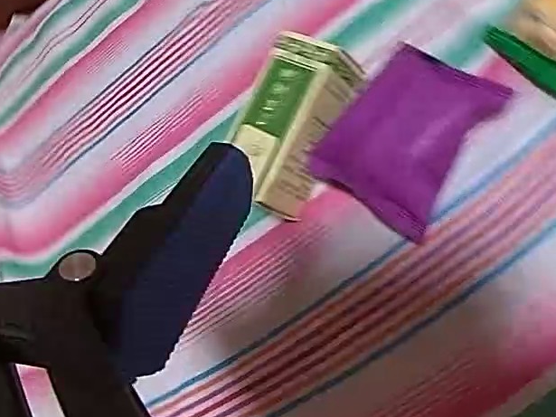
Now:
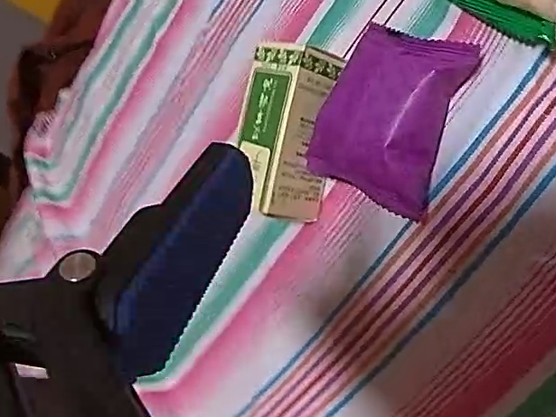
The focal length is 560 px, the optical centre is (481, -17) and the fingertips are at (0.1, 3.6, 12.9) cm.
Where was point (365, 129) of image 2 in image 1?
[388, 142]
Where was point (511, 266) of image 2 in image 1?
[503, 299]
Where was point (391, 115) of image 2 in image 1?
[417, 134]
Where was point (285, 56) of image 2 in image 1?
[311, 51]
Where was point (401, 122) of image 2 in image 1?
[428, 144]
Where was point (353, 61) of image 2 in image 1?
[383, 73]
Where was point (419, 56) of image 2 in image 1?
[454, 85]
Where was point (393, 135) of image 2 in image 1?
[417, 154]
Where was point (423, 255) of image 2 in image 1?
[413, 275]
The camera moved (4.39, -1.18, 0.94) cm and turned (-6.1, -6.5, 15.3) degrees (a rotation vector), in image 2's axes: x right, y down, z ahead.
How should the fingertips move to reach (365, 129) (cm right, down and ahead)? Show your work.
Match in image 1: (388, 142)
Lens distortion: small
Without the rotation = (388, 142) rotated by (6.1, 6.5, -15.3) degrees = (489, 89)
Disparity in x = 489 - 365 = 124 px
Pixels from centre = 489 - 481 = 8 px
Depth = (focal length × move right - pixels from centre × move ahead) / disparity = (560 × 4.39 - 8 × 0.94) / 124 = (2458.4 - 7.52) / 124 = 2450.88 / 124 = 19.8 cm
Right of the camera ≈ -4.3 cm
Down from the camera ≈ 5.4 cm
Offset = (right, down, depth) - fingertips = (-4.3, 5.4, 19.8) - (0.1, 3.6, 12.9) = (-4.4, 1.8, 6.9) cm
If I closed now, would that point be between the fingertips? no
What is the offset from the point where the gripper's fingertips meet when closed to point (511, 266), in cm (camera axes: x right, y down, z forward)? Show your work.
Match in image 1: (503, 299)
Lens distortion: too large to triangulate
Depth ≈ 16.9 cm
Right of the camera ≈ 1.0 cm
Down from the camera ≈ 9.4 cm
Offset = (right, down, depth) - fingertips = (1.0, 9.4, 16.9) - (0.1, 3.6, 12.9) = (0.9, 5.8, 4.0) cm
If I closed now, would that point be between the fingertips? no
